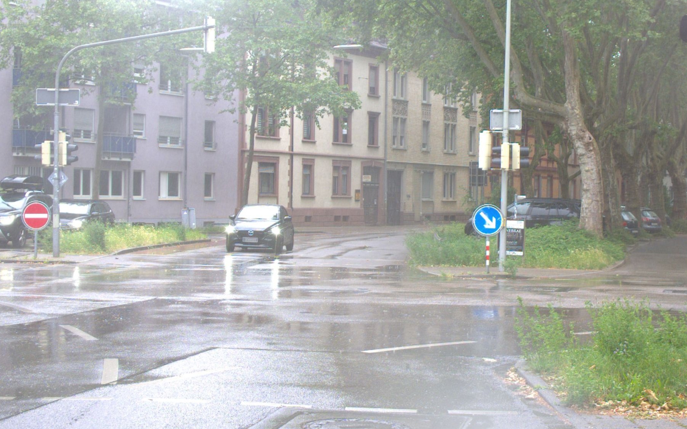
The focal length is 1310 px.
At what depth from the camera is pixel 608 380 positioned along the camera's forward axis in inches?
390

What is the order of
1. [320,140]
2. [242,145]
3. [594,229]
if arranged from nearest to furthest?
[594,229] → [242,145] → [320,140]

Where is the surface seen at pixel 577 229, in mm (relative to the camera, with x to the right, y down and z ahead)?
(6512, 424, 36461)

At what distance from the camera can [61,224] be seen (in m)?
29.9

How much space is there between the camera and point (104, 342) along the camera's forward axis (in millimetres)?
30035

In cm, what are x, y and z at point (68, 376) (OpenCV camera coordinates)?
(-624, 366, 2969)

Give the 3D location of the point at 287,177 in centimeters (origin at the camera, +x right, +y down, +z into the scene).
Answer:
(-325, -216, 7607)

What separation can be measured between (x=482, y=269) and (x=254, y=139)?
46583mm

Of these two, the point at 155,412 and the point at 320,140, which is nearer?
the point at 155,412

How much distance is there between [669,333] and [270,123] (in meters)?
63.4

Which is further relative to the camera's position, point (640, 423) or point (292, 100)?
point (292, 100)

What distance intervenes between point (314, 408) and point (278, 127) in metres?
58.1

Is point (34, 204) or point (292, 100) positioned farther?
point (292, 100)

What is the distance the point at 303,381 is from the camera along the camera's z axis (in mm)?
10654

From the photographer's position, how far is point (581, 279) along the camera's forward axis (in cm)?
2735

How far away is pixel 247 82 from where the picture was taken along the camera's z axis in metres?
72.7

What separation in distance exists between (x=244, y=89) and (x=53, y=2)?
1026 cm

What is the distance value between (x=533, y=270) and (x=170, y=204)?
136ft

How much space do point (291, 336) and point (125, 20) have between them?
1532 inches

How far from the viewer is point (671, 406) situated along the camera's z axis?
9265 millimetres

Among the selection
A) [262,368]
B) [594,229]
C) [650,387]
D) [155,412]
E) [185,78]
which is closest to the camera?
[155,412]

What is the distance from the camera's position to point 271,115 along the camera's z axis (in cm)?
7524

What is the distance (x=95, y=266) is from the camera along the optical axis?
30.1 m
